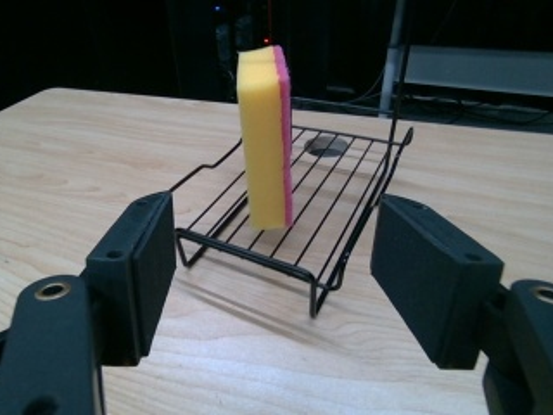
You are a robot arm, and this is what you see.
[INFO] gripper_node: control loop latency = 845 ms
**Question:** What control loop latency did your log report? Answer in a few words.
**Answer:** 845 ms

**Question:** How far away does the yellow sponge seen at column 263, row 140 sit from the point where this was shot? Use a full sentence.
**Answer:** The z-distance from the camera to the yellow sponge seen at column 263, row 140 is 23 cm.

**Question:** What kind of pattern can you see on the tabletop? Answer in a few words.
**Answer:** Light wood grain

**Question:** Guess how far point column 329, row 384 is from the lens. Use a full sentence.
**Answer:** In camera coordinates, point column 329, row 384 has a depth of 22 cm.

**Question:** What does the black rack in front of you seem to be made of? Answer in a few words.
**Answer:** Metal wire

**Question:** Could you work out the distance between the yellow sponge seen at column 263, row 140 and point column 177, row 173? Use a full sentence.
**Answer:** The distance of the yellow sponge seen at column 263, row 140 from point column 177, row 173 is about 21 cm.

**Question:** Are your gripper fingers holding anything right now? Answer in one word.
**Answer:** No

